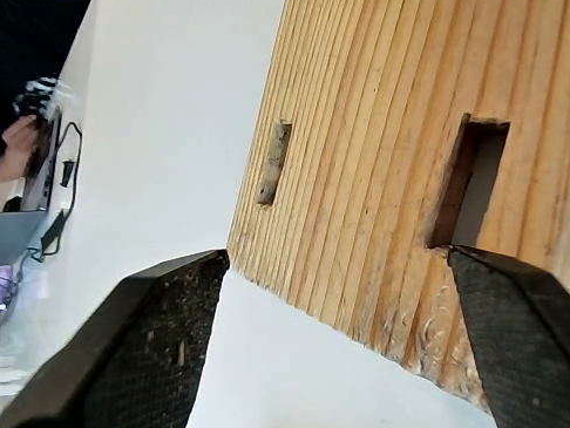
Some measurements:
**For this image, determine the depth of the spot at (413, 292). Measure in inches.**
4.2 inches

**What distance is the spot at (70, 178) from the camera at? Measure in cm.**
61.0 centimetres

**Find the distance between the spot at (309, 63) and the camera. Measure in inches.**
6.9 inches

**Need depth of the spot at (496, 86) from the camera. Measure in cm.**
10.2 centimetres

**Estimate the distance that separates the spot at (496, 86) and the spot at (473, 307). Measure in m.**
0.068 metres

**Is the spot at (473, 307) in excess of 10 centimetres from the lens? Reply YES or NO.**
NO

